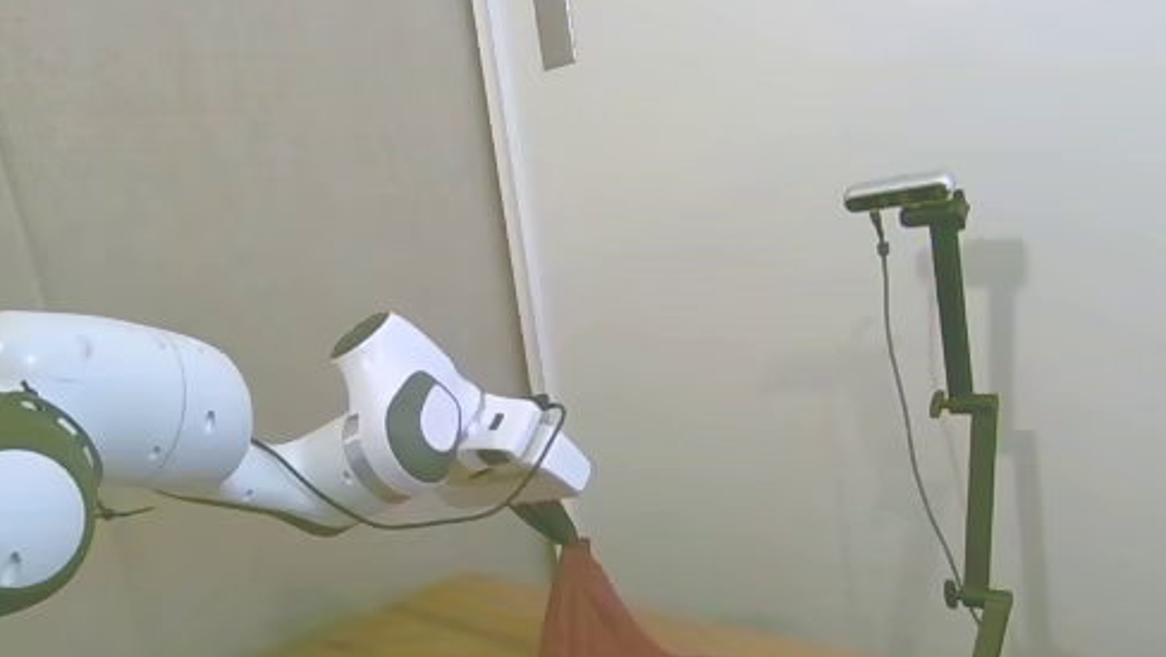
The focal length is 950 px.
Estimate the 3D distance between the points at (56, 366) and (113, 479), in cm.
8.9
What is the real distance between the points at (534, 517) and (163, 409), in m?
0.499
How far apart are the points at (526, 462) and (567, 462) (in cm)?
4.3
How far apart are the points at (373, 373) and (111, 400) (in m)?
0.293
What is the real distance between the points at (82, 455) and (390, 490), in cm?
34.4
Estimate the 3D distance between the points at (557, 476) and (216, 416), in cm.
37.0
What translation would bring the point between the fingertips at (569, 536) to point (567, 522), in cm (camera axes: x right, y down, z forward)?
-0.2, -1.7, -2.0
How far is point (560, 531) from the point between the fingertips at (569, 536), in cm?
3.0
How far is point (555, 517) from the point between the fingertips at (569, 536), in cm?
4.9
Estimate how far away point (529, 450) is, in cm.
92.1
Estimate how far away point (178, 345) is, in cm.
62.3
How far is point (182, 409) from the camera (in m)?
0.605
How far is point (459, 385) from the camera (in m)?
0.922
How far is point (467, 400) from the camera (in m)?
0.923
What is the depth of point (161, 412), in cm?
59.3
